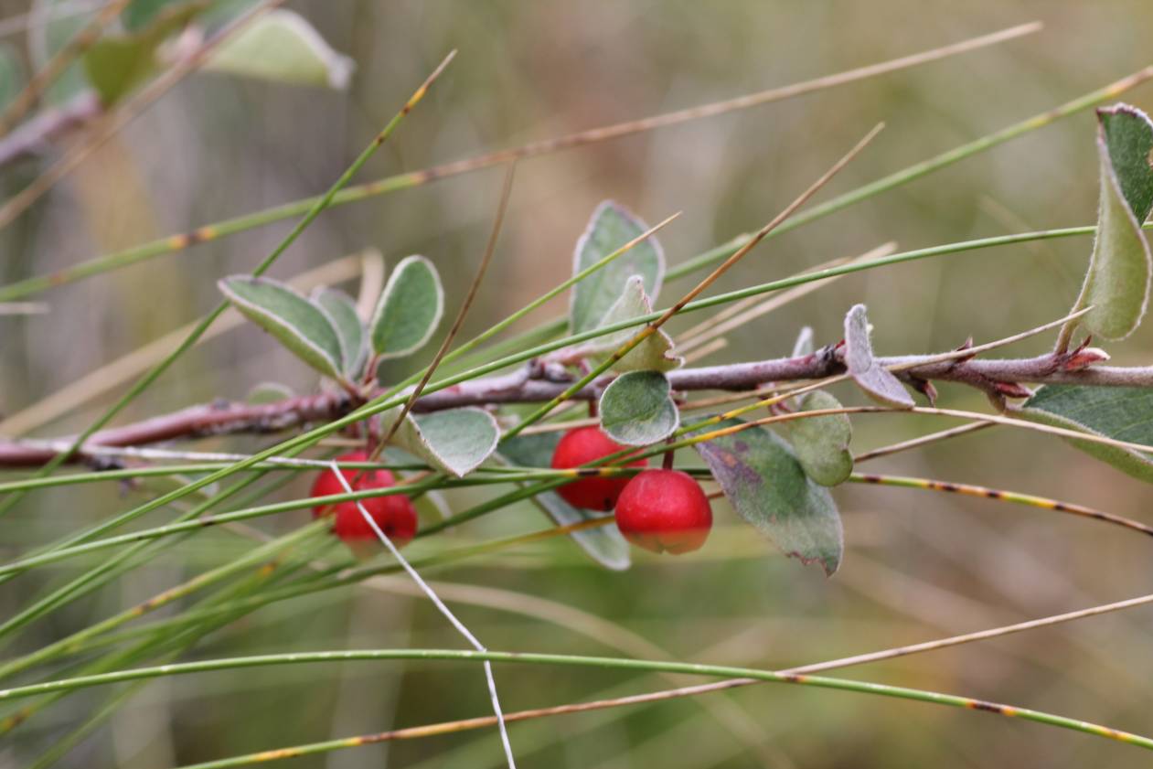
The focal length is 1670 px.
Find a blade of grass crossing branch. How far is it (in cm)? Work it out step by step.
Position in the image: (693, 291)
Edge pixels: (503, 440), (882, 127)
Apparent span = √((882 - 503)² + (440 - 127)²) = 492 px
True span ≈ 4.2 cm
Distance = focal length × true span / apparent span = 1670 × 4.2 / 492 = 14.3 cm
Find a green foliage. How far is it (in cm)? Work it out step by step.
Position in the image: (1120, 223)
Edge pixels: (1113, 338), (1130, 108)
Apparent span = √((1130 - 1113)² + (338 - 108)²) = 231 px
True span ≈ 1.8 cm
Distance = focal length × true span / apparent span = 1670 × 1.8 / 231 = 13.0 cm
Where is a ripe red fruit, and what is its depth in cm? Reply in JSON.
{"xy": [665, 511], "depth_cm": 13.9}
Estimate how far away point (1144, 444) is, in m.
0.14
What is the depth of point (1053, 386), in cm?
14.2
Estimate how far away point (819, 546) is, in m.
0.14
